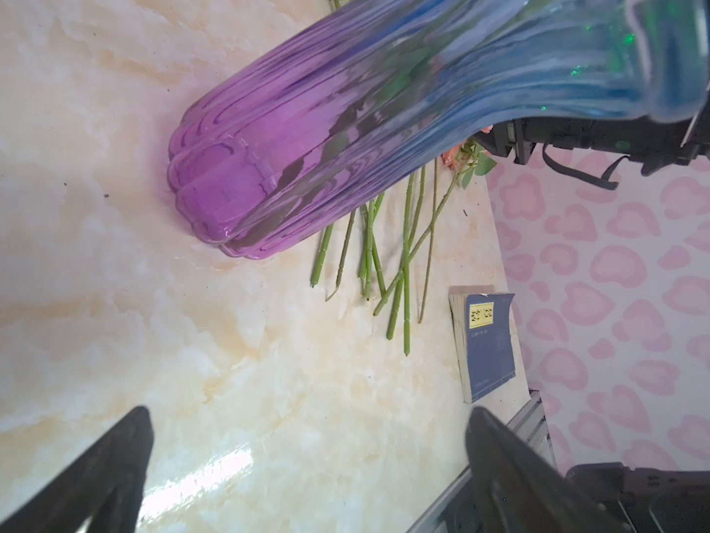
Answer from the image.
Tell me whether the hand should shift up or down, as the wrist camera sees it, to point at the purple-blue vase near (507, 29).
up
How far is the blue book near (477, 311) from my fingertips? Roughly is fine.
18 in
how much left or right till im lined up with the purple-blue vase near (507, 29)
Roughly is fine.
2 in right
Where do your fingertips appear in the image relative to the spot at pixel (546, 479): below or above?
above
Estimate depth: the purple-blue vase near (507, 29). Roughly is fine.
4 in
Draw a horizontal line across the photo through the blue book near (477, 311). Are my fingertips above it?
no
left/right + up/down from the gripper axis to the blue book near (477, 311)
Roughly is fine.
10 in right, 8 in down
